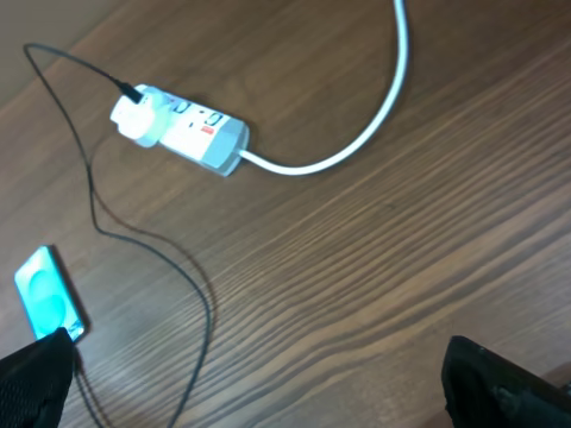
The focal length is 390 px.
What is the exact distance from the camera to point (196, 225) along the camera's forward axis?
44.2cm

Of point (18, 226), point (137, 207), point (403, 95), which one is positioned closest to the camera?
point (403, 95)

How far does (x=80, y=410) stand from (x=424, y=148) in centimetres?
46.4

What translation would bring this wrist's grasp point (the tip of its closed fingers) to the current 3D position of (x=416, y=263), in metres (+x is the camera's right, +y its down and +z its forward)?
(0.125, 0.010, 0.262)

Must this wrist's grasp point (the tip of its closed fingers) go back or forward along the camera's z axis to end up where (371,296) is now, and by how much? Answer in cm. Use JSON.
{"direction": "forward", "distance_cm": 26.5}

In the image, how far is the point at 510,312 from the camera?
32.3 cm

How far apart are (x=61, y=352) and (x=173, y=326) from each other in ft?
1.129

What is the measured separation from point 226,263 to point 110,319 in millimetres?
161

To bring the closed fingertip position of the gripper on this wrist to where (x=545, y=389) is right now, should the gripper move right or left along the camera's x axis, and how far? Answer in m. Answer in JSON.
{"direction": "right", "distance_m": 0.052}

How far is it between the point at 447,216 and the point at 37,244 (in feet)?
1.707

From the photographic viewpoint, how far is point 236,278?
40.6 cm

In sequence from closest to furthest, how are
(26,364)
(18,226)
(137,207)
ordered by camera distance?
(26,364)
(137,207)
(18,226)

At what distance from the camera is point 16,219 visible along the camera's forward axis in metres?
0.546

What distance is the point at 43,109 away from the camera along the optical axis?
23.90 inches

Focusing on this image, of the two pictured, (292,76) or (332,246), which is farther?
(292,76)

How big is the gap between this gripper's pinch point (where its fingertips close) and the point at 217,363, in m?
0.317

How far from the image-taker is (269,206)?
42.0 centimetres

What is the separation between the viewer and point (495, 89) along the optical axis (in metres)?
0.383

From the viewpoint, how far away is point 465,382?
88mm

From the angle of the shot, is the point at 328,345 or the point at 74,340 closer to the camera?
the point at 328,345

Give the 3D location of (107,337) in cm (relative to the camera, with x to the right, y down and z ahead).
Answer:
(-20.6, 14.3, 43.3)

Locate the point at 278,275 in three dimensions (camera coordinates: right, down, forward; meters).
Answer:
(-0.007, 0.062, 0.392)

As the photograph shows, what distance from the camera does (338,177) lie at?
406 mm

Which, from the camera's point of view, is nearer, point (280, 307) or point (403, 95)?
point (280, 307)

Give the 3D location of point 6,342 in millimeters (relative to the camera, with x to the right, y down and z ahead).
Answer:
(-366, 170, 477)

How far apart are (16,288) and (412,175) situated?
1.725 ft

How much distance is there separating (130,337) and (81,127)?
1.090 feet
